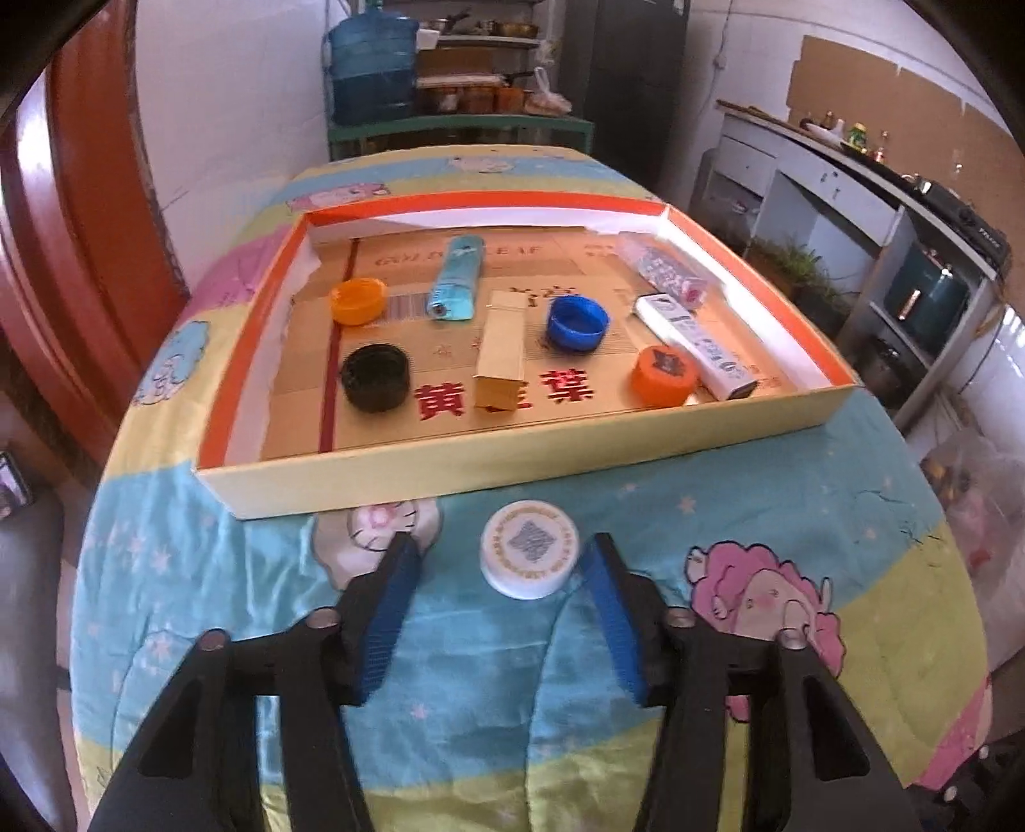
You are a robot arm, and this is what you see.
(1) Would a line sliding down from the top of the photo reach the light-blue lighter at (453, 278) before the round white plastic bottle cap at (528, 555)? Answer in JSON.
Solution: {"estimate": "yes"}
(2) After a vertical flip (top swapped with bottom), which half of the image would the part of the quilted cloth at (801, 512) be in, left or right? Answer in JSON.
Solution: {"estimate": "right"}
